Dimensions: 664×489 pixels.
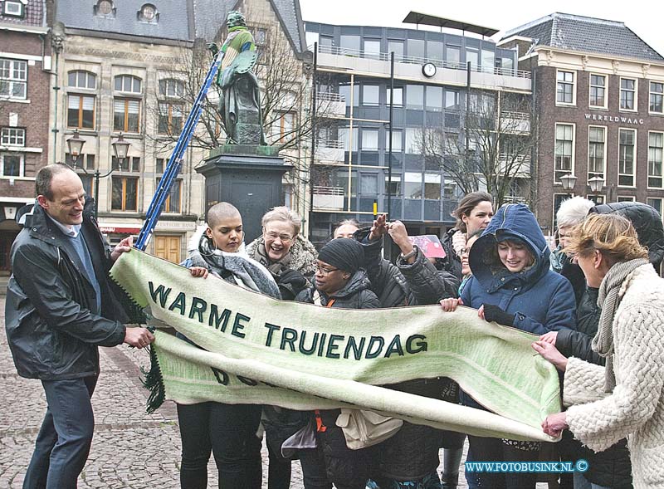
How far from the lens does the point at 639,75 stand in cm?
4659

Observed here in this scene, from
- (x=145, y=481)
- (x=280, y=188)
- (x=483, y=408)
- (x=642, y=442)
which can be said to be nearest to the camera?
(x=642, y=442)

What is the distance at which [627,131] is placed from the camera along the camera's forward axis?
151ft

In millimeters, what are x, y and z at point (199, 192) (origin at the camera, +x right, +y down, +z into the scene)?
(-7004, -2766, 38656)

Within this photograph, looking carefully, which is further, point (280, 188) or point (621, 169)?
point (621, 169)

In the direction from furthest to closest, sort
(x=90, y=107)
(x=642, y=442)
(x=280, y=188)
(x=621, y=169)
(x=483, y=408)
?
1. (x=621, y=169)
2. (x=90, y=107)
3. (x=280, y=188)
4. (x=483, y=408)
5. (x=642, y=442)

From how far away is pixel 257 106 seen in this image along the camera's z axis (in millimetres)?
12562

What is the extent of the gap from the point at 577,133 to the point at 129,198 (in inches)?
1051

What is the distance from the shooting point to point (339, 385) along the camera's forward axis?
13.0ft

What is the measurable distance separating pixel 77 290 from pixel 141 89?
35654 millimetres

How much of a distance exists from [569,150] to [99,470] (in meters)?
42.5

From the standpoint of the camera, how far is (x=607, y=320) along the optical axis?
305cm

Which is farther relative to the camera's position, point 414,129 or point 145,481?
point 414,129

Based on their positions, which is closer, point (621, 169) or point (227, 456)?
point (227, 456)

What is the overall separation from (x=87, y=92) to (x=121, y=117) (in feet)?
6.68

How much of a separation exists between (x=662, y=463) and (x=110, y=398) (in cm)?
700

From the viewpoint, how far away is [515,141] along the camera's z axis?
3662 centimetres

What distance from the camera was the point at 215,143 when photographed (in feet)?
82.5

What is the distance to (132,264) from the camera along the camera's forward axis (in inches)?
179

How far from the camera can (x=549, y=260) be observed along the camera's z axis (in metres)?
4.11

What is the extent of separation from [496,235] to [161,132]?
1320 inches

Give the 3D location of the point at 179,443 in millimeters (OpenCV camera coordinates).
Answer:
(-1392, 1821, 6680)

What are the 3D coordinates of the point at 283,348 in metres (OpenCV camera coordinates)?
(-0.29, 0.61, 4.32)
